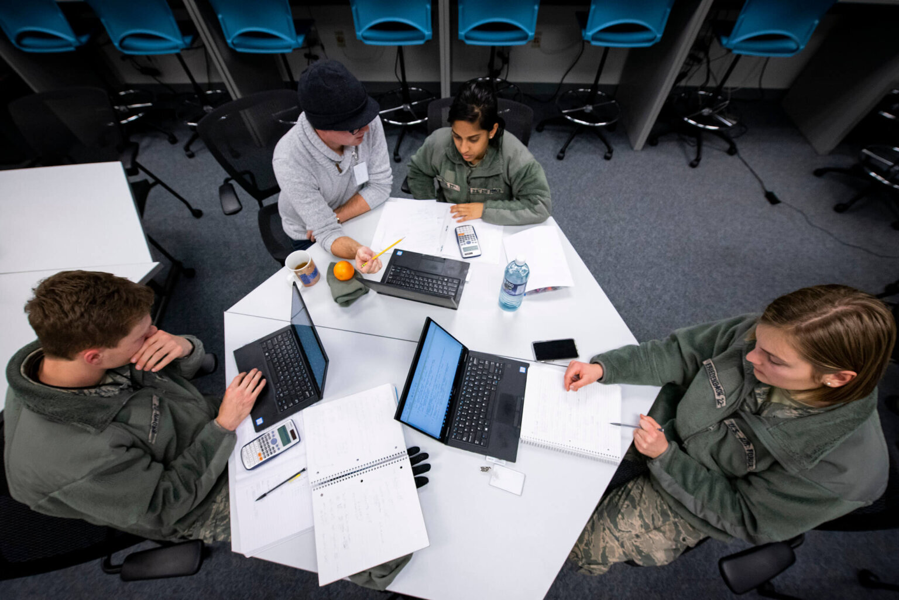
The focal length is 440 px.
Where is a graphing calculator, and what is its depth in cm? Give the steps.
Pixel: (270, 445)
Edge pixels: (243, 460), (296, 428)
Apparent size = sqrt((296 - 243)**2 + (460 - 428)**2) = 62 px
Actual size ~ 16.4 cm
Depth = focal length * actual size / apparent size = 440 * 16.4 / 62 = 116.4 cm
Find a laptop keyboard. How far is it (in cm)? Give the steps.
Pixel: (476, 401)
Edge pixels: (467, 441), (486, 359)
Apparent size = sqrt((486 - 467)**2 + (441 - 359)**2) = 84 px
Actual size ~ 22.9 cm
Depth = focal length * actual size / apparent size = 440 * 22.9 / 84 = 120.0 cm
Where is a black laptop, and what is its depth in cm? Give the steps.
Pixel: (286, 367)
Edge pixels: (264, 428), (295, 283)
Apparent size = sqrt((295 - 264)**2 + (428 - 283)**2) = 148 px
Actual size ~ 42.5 cm
Depth = focal length * actual size / apparent size = 440 * 42.5 / 148 = 126.4 cm
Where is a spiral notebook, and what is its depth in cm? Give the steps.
Pixel: (360, 485)
Edge pixels: (353, 395), (366, 568)
Apparent size = sqrt((366 - 353)**2 + (568 - 395)**2) = 173 px
Actual size ~ 43.0 cm
Depth = focal length * actual size / apparent size = 440 * 43.0 / 173 = 109.4 cm
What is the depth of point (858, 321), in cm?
94.1
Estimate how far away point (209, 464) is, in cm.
114.3
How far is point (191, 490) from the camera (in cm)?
111.7
